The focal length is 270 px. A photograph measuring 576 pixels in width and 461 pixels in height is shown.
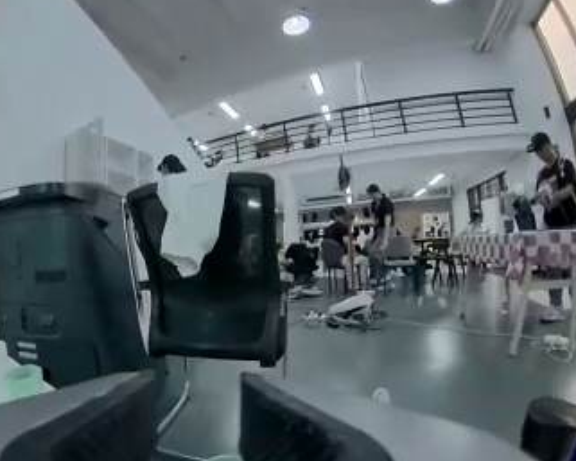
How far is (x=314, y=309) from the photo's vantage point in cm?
313.5

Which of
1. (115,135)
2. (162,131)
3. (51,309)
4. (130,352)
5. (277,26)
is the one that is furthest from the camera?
(277,26)

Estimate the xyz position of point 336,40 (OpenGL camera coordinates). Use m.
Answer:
(1.223, 3.973, -5.322)

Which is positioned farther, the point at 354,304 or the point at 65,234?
the point at 354,304

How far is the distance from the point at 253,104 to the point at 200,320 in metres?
6.586

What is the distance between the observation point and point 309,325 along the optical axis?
254.7 centimetres

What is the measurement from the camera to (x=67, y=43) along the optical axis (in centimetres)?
176.1

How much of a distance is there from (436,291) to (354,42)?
4998 mm

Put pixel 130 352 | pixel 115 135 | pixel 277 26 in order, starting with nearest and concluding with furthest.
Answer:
1. pixel 130 352
2. pixel 115 135
3. pixel 277 26

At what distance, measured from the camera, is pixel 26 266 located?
2.117 feet

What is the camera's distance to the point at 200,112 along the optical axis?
20.847ft

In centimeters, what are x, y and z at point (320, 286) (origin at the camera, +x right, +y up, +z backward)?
(54.7, -90.8, -455.2)

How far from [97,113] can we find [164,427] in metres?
2.749

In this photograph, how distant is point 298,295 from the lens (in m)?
3.949

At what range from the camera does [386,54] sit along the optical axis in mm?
5404

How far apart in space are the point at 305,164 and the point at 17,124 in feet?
16.558

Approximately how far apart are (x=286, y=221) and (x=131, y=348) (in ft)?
16.167

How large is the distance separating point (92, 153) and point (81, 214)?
4.969 feet

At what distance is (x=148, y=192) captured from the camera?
2.428 feet

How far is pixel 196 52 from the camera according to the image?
526.8 centimetres

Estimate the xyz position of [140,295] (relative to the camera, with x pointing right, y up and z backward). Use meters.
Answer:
(-0.637, -0.291, -1.053)

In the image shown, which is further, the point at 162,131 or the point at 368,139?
the point at 368,139

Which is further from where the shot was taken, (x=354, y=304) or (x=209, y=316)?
(x=354, y=304)
